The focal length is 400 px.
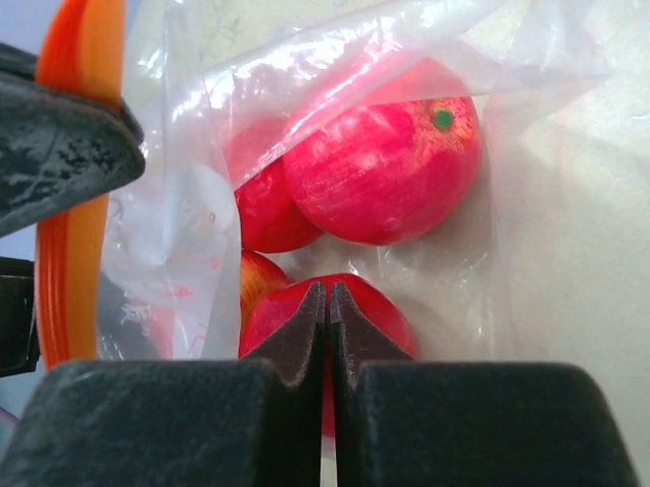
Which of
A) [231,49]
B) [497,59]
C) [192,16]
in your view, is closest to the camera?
[497,59]

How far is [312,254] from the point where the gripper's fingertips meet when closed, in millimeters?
98

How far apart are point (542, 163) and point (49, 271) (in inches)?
6.99

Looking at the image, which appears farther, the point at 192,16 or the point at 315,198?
the point at 192,16

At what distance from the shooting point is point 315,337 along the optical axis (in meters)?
0.095

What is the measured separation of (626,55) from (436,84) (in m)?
0.076

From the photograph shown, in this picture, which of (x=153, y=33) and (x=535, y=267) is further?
(x=153, y=33)

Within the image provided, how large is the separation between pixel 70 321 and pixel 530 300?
0.162 meters

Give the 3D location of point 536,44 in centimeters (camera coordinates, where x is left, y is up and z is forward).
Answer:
(-9.2, 9.2, 17.7)

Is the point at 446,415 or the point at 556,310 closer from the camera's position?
the point at 446,415

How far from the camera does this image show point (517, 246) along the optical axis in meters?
0.172

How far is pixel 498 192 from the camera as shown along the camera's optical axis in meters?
0.180

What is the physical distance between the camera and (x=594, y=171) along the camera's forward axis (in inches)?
6.20

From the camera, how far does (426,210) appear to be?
0.155 metres

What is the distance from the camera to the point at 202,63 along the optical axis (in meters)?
0.355

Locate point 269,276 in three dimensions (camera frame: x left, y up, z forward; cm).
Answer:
(3.3, -1.5, 21.1)

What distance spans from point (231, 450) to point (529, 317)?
0.163 metres

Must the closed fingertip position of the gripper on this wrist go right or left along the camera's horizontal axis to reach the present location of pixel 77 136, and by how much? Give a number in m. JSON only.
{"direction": "left", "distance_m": 0.036}

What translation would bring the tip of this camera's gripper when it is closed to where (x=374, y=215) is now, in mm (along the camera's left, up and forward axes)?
(-18, 29, 5)

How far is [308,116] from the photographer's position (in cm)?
16.2

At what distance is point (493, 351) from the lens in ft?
0.568

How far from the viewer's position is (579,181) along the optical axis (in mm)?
160

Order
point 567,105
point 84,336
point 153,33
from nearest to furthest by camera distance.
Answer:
point 84,336, point 567,105, point 153,33

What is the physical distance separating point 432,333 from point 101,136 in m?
0.167

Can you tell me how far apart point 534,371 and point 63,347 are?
8.7 centimetres

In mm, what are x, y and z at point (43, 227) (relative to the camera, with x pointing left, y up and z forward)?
(52, 4, 72)

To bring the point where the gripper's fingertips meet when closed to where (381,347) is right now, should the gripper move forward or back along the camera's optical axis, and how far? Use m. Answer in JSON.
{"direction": "back", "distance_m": 0.063}
